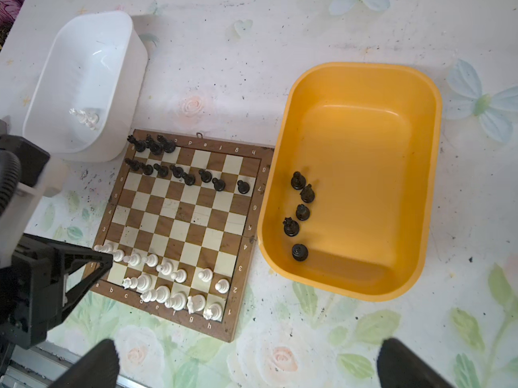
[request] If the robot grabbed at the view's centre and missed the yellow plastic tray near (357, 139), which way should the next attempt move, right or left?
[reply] right
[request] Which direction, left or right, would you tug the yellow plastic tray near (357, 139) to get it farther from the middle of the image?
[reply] right
